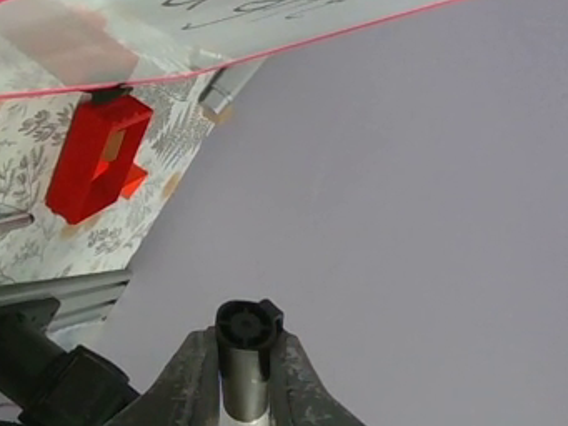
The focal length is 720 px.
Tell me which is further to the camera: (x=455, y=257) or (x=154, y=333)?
(x=154, y=333)

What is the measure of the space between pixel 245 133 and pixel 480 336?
0.381m

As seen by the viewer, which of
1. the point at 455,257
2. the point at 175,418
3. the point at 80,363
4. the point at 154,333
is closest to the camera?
the point at 175,418

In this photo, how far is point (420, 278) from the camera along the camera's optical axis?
0.883m

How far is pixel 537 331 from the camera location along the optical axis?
34.04 inches

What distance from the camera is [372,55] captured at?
2.912 ft

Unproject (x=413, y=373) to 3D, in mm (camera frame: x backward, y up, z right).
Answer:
(-885, -198, 159)

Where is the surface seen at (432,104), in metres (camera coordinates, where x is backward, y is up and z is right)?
(-0.879, 0.131, 0.177)

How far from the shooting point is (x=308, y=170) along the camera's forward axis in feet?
2.950

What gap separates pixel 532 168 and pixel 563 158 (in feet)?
0.123

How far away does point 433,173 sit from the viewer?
2.886 feet

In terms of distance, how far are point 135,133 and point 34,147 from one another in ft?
0.311

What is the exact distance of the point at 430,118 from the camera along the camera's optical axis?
879mm

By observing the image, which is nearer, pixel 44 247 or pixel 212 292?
pixel 44 247

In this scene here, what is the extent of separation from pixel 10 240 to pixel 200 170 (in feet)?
1.229

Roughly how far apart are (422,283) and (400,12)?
44.1 centimetres

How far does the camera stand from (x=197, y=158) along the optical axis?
0.915m

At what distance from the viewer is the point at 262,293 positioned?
90.9 cm

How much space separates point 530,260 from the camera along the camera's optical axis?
86.6 centimetres

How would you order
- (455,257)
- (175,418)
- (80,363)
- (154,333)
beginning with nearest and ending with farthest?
(175,418), (80,363), (455,257), (154,333)

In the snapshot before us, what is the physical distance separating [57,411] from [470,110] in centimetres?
58.1

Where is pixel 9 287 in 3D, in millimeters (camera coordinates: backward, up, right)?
(-618, -66, -243)

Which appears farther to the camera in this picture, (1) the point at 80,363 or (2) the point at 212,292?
(2) the point at 212,292
